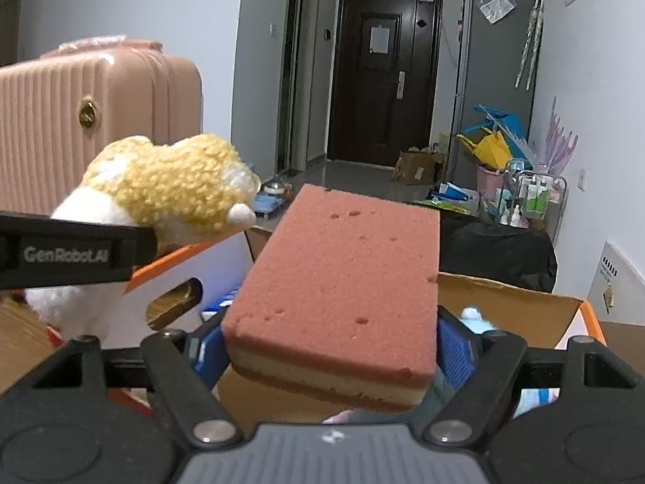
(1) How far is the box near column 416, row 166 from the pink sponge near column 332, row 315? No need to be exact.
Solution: 4.02 metres
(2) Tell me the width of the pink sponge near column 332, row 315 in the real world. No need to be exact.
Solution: 0.06 metres
